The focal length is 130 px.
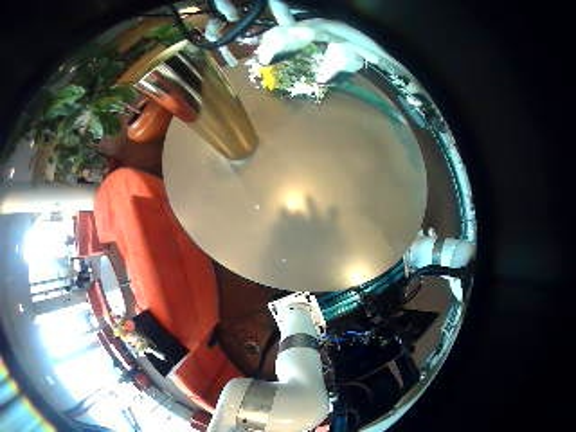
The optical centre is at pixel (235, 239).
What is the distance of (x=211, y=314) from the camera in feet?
3.511

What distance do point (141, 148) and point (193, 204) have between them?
225.8 cm

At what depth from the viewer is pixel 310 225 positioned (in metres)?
0.268

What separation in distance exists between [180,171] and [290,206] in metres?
0.344

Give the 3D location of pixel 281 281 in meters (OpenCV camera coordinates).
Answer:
(0.109, 0.100, 0.299)

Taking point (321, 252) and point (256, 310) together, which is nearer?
point (321, 252)

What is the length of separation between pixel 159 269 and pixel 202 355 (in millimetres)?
963

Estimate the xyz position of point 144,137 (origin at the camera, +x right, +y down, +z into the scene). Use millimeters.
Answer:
(-1019, -1152, 1096)

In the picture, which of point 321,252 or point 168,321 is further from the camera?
point 168,321

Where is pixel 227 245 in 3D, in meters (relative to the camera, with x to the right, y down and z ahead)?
(-0.019, 0.016, 0.343)

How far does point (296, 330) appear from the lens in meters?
0.251

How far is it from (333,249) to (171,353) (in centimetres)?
84.8

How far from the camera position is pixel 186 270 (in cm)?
87.7

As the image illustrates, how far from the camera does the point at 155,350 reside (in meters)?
0.520

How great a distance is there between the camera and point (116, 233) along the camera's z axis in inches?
48.36

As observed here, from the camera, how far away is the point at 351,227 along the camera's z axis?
233 mm

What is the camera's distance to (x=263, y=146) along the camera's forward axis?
0.289 meters

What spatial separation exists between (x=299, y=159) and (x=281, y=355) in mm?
417

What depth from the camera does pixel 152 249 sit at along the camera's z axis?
0.700 m

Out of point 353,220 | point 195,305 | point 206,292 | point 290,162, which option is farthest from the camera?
point 206,292

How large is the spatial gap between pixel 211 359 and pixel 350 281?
4.792ft

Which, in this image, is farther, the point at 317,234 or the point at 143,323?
the point at 143,323

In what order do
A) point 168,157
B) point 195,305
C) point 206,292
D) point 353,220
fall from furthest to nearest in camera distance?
point 206,292, point 195,305, point 168,157, point 353,220
